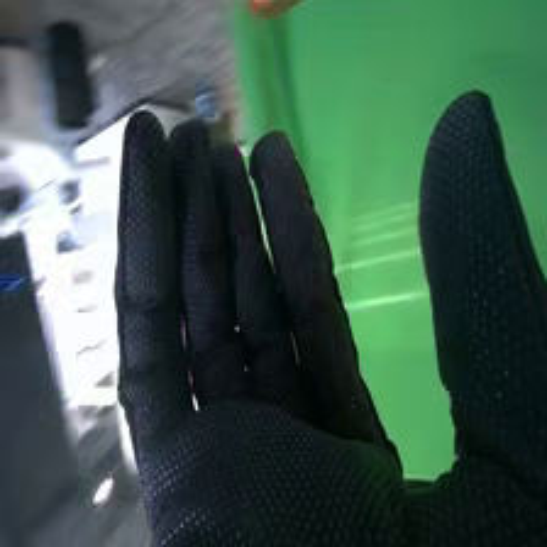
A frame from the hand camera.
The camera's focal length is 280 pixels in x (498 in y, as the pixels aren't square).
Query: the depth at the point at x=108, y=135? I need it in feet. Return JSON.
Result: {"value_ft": 8.1}
